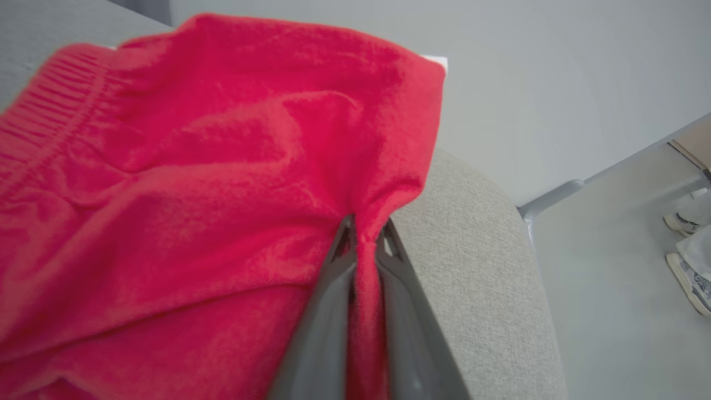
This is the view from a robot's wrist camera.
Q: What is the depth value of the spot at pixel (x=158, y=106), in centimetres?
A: 17.2 centimetres.
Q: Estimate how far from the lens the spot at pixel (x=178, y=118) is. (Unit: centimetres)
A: 17.0 centimetres.
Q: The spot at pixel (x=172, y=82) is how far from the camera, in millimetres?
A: 173 millimetres.
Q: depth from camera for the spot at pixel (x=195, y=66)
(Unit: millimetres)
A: 170 millimetres.
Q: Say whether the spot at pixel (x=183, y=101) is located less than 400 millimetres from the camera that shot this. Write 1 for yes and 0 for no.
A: 1
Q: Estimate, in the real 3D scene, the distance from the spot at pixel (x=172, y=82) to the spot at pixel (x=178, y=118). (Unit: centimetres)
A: 2.5 centimetres.
